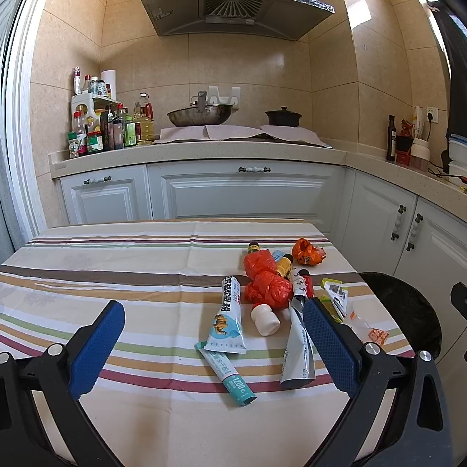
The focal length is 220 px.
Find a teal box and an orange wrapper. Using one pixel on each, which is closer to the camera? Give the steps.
Teal box: pixel (231, 380), depth ≈ 17.1 cm
Orange wrapper: pixel (306, 251), depth ≈ 34.2 cm
Comparison: 17.1 < 34.2
Answer: teal box
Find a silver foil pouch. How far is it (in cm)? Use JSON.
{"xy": [298, 345], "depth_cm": 18.6}
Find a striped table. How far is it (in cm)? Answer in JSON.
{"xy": [73, 272], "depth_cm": 34.3}
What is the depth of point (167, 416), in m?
0.146
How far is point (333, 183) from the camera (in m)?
0.810
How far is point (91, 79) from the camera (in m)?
0.723
